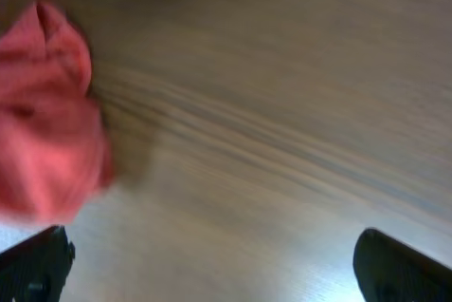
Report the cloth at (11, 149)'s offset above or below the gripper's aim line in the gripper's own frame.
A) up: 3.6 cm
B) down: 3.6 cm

B)

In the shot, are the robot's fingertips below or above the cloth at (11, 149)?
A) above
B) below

B)

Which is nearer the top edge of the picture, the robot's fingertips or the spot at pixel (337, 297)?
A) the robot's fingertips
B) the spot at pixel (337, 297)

A)

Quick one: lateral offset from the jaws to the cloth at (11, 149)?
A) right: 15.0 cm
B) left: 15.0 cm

B)

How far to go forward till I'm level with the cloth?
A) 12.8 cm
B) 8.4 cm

A)

